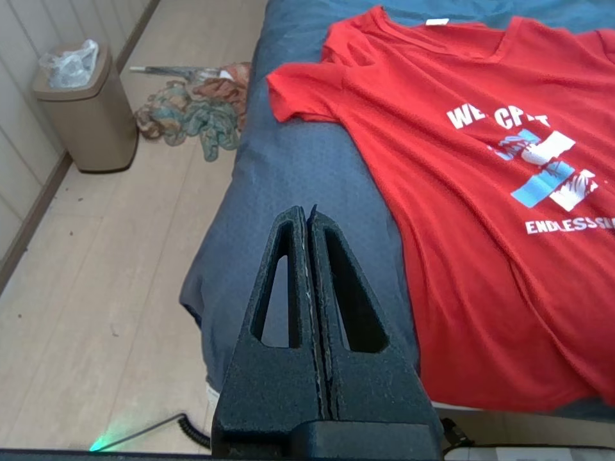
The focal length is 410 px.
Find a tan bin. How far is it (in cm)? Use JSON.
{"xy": [85, 111], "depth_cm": 111.0}
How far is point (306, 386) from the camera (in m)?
0.074
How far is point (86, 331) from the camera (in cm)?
103.7
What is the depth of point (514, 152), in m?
0.423
